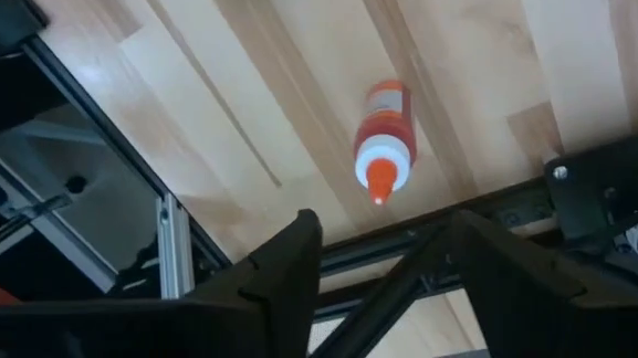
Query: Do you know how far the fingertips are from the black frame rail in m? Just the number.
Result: 0.214
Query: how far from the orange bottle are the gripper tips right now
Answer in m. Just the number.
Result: 0.078
